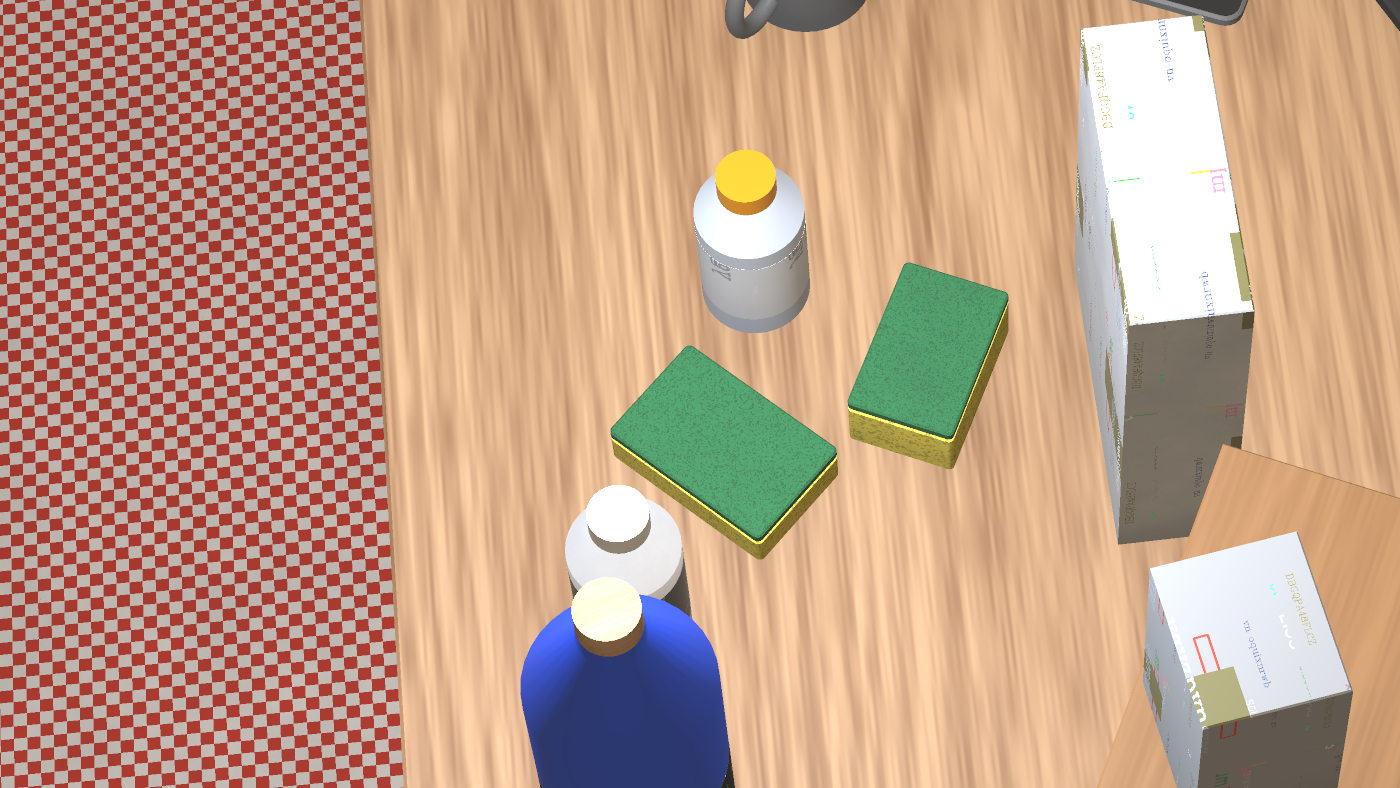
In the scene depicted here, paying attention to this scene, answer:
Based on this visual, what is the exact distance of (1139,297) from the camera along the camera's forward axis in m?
2.141

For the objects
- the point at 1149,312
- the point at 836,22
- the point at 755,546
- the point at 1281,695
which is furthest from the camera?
the point at 836,22

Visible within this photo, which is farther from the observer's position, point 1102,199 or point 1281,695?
point 1102,199

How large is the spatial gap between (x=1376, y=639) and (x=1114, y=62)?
30.3cm

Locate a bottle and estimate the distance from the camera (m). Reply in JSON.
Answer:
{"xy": [625, 696], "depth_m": 2.022}

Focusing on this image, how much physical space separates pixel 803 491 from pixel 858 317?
0.384 ft

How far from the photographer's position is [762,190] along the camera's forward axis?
2.315m

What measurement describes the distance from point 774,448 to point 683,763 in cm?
31.9

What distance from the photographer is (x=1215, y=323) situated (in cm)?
214.2

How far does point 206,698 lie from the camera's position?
10.883 ft

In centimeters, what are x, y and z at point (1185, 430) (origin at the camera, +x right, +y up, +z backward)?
(23.0, -1.7, -223.5)

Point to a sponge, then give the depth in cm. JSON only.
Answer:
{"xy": [928, 365], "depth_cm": 234.7}

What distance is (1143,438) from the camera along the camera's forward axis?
2238 millimetres

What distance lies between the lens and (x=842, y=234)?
2.431 meters

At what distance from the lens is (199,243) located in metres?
3.487

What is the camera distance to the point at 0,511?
3395 mm

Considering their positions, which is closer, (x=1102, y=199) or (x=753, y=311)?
(x=1102, y=199)

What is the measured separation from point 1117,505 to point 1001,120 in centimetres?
24.8

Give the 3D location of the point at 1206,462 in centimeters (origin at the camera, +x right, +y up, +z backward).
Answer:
(24.4, -3.3, -226.7)
